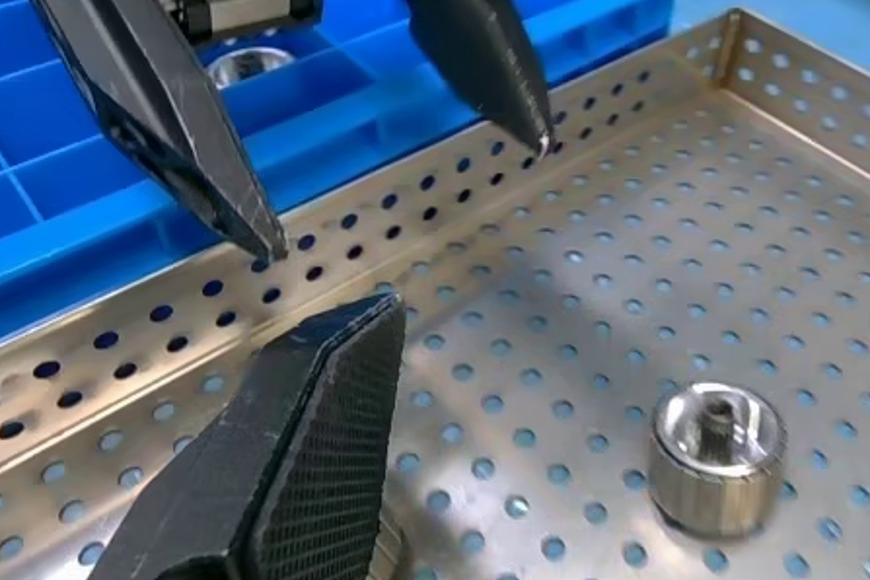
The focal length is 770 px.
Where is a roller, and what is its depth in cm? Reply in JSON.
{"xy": [713, 450], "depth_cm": 19.6}
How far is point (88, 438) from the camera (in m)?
0.209
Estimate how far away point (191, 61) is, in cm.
13.0
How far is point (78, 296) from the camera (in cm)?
19.7
